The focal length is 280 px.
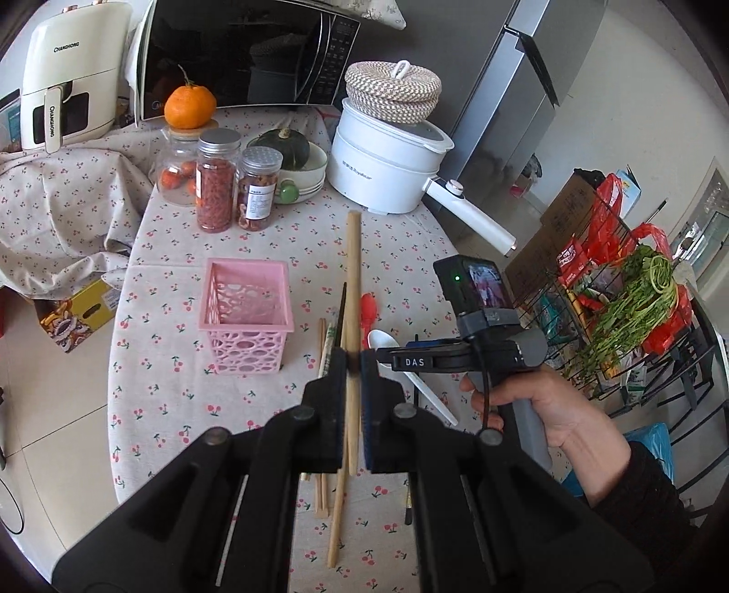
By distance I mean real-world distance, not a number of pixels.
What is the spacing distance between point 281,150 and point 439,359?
0.39 metres

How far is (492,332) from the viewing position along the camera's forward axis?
19.9 cm

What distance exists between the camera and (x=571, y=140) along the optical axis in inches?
68.84

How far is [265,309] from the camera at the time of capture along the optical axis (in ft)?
0.97

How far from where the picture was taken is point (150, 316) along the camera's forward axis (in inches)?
10.53

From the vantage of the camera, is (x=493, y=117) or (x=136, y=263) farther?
(x=493, y=117)

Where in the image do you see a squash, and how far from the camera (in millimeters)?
(292, 151), 423 millimeters

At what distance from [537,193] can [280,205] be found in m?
2.75

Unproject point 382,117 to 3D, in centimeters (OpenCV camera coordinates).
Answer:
(5.0, -28.2, 40.5)

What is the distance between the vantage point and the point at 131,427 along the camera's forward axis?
186 millimetres

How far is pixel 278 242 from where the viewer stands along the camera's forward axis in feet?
1.35

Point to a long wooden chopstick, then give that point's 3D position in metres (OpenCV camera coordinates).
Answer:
(353, 274), at (0.001, -0.007, 0.156)

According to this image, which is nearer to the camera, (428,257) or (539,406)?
(539,406)

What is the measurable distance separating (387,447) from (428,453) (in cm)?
1.3

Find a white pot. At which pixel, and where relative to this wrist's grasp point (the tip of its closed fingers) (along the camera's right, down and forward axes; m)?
(387, 169), offset (0.063, -0.241, 0.331)

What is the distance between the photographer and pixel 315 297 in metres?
0.37

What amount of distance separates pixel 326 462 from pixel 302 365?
24.6cm

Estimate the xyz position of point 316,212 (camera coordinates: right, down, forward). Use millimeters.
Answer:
(-64, -132, 489)

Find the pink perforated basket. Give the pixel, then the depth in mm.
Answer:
[246, 310], 292 mm

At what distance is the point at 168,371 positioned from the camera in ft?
0.79

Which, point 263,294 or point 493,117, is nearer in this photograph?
point 263,294

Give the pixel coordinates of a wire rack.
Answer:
(615, 297)
